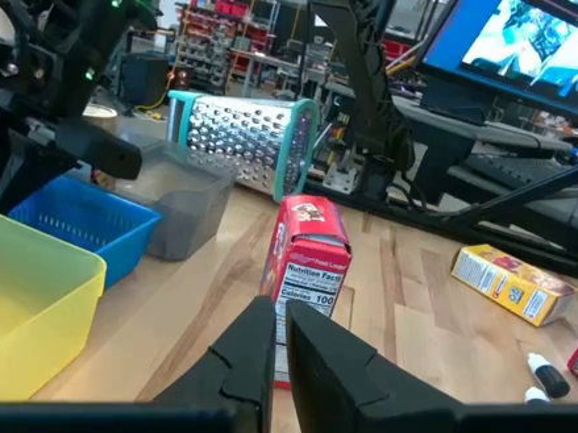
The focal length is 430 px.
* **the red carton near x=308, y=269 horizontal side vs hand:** right
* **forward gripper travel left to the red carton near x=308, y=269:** 6.2in
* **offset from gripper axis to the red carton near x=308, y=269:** right 1.3in / down 2.2in
